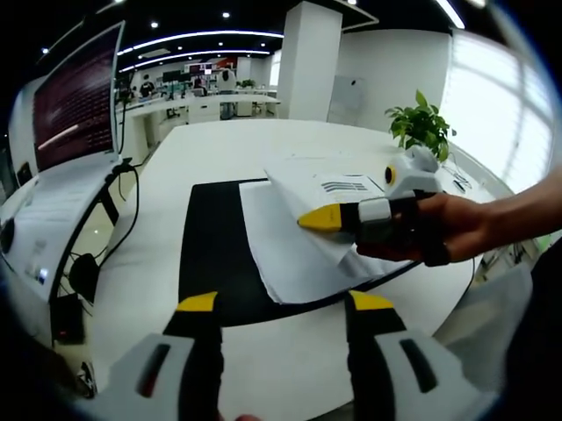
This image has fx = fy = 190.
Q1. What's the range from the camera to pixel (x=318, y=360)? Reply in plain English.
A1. Pixel (x=318, y=360) sits 15.7 cm from the camera.

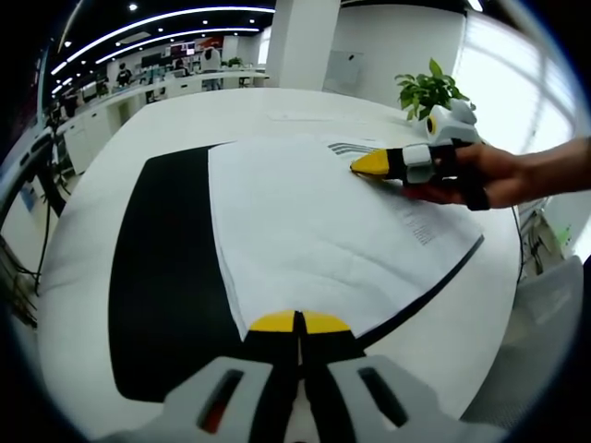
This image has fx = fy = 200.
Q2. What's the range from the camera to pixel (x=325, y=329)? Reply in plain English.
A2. Pixel (x=325, y=329) sits 8.1 cm from the camera.

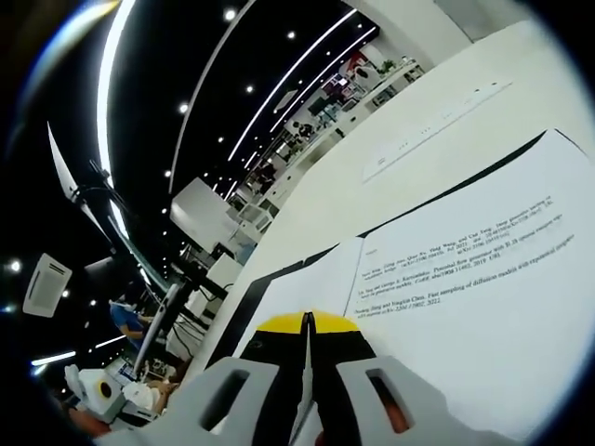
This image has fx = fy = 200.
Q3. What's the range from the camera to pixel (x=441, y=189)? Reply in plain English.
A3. Pixel (x=441, y=189) sits 13.4 cm from the camera.

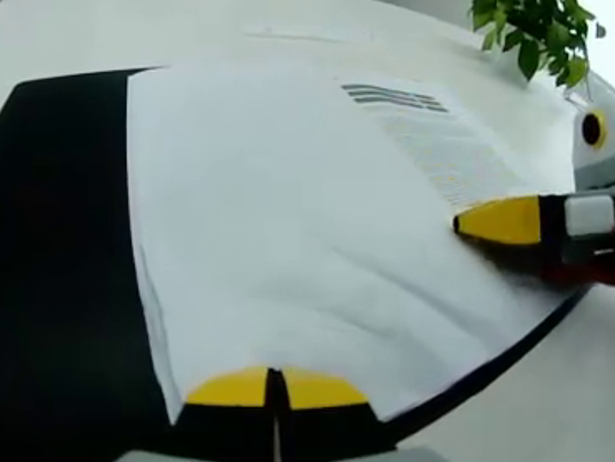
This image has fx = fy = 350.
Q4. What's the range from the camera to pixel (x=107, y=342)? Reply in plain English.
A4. Pixel (x=107, y=342) sits 11.5 cm from the camera.

